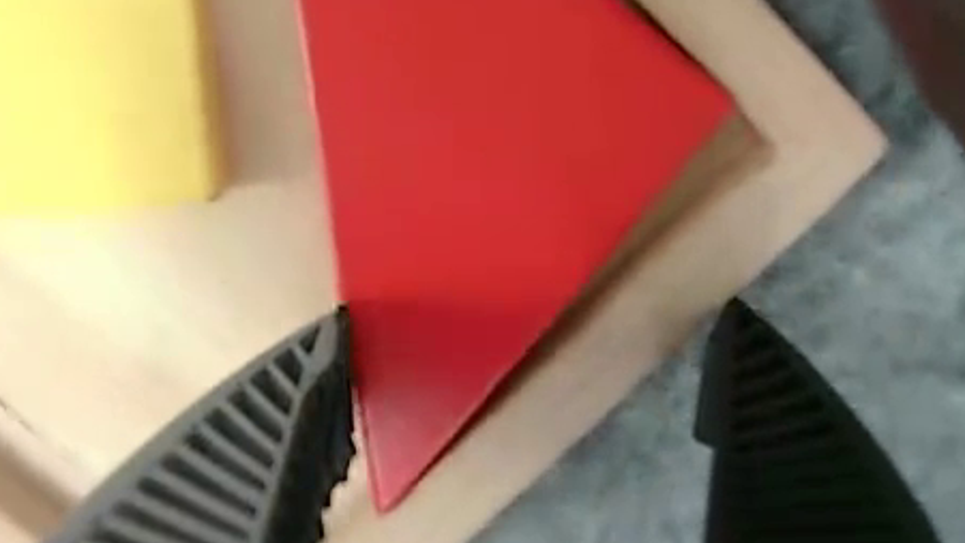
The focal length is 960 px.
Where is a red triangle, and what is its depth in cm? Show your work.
Location: (474, 174)
Edges: (316, 113), (687, 56)
Span in pixels = √((687 - 316)² + (113 - 56)²) = 375 px
Real span ≈ 4.4 cm
Distance = focal length · real span / span in pixels = 960 · 4.4 / 375 = 11.3 cm
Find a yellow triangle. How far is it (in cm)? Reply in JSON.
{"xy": [5, 22], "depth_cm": 11.2}
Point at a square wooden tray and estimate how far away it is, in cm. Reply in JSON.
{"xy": [775, 159], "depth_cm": 11.7}
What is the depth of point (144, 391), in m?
0.131
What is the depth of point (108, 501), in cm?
9.1
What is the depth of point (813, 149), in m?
0.118
